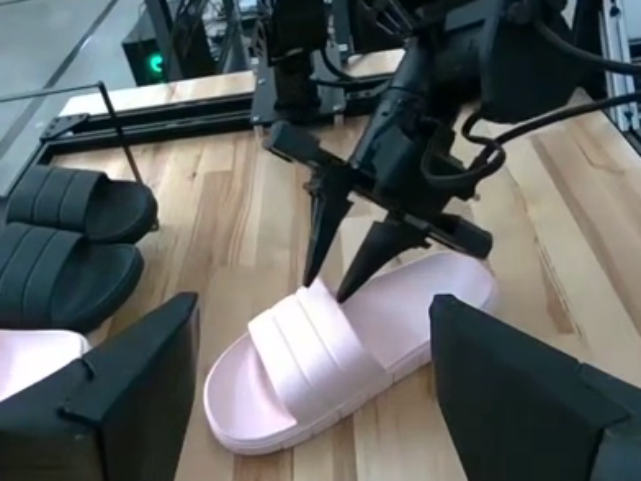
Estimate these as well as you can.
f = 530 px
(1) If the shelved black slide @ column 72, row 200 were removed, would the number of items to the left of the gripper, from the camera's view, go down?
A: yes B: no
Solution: A
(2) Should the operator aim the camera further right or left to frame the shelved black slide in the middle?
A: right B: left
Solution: B
